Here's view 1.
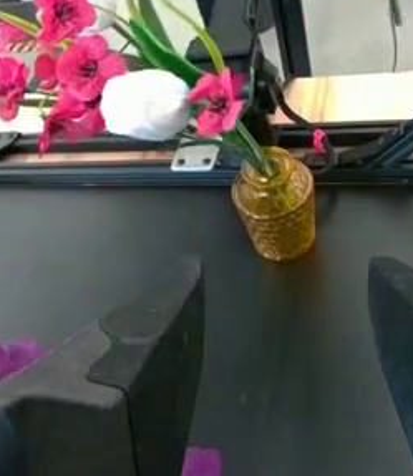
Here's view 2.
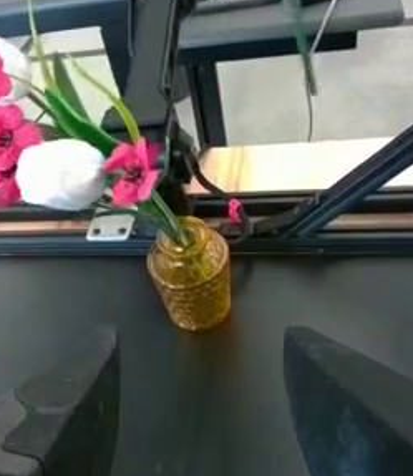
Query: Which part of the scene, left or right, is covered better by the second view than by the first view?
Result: right
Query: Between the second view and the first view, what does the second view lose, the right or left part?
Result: left
